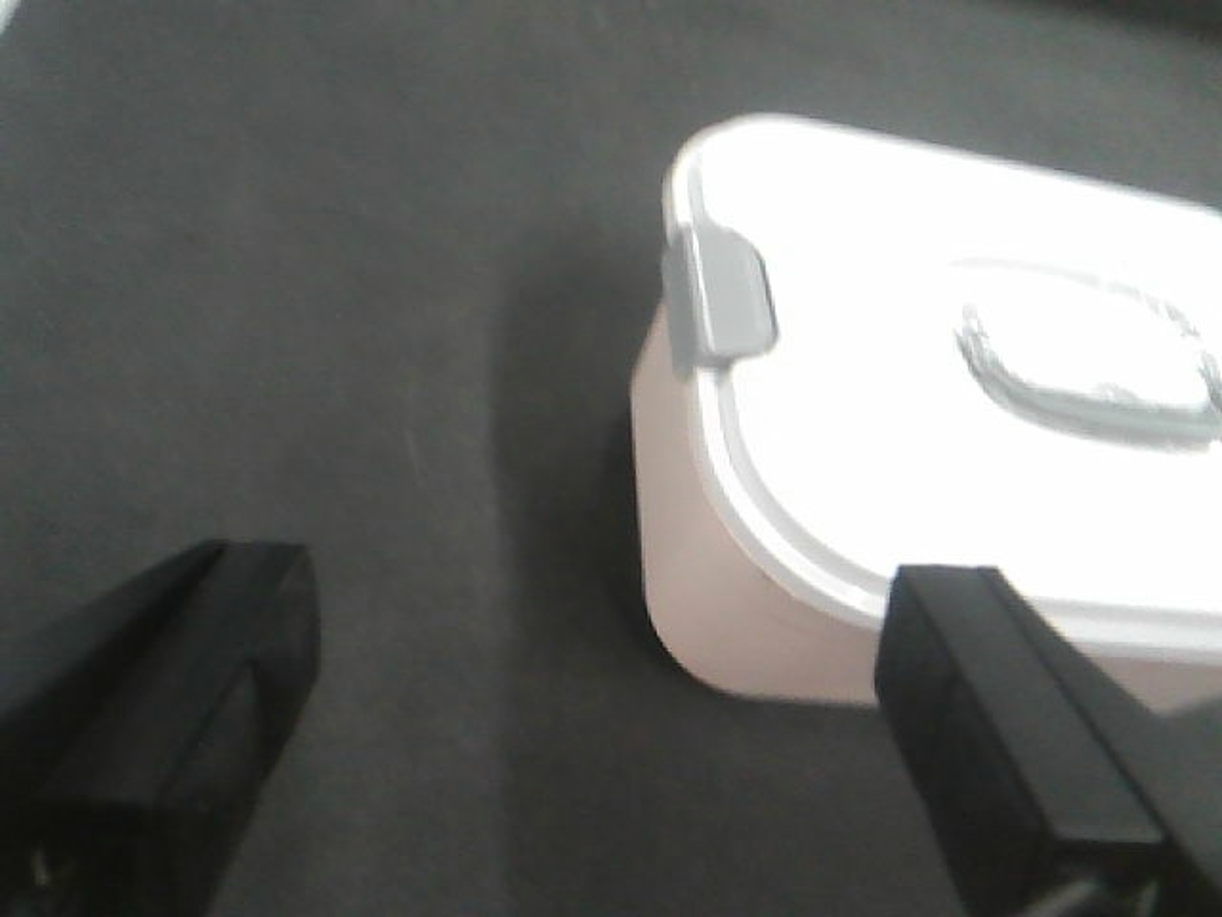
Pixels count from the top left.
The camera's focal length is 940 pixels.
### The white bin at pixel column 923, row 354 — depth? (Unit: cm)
That's 35.7 cm.

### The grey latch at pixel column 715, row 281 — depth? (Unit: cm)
That's 34.6 cm.

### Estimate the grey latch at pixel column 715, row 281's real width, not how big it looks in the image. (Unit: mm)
Close to 37 mm.

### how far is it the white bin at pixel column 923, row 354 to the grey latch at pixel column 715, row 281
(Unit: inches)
~3.3 in

